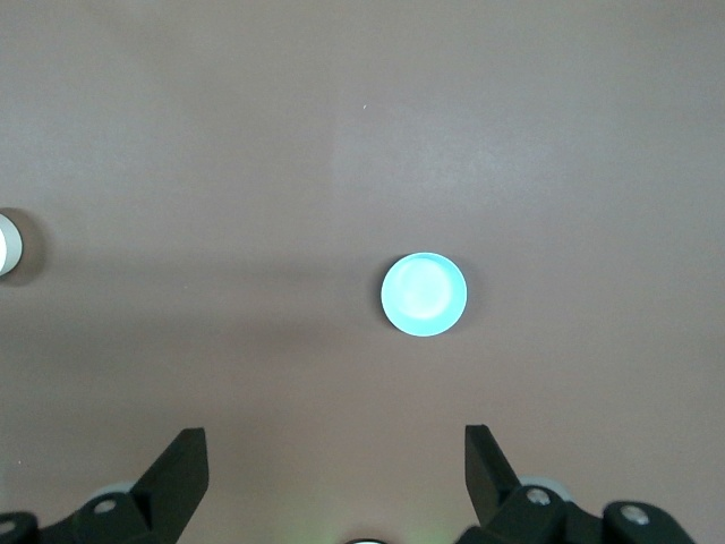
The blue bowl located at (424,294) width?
Approximately 12.1 cm.
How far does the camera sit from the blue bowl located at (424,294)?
About 65.1 cm.
